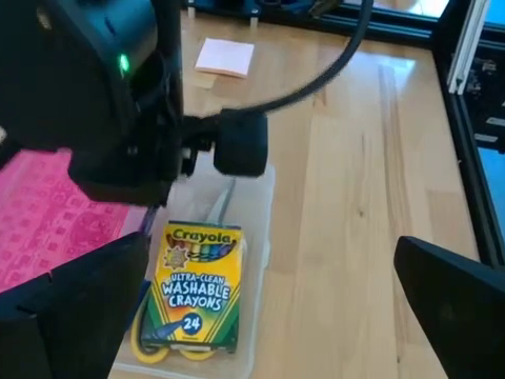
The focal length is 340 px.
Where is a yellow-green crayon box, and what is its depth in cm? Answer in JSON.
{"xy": [190, 317], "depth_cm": 26.1}
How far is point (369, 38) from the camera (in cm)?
57.1
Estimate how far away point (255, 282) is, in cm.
28.6
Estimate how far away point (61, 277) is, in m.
0.074
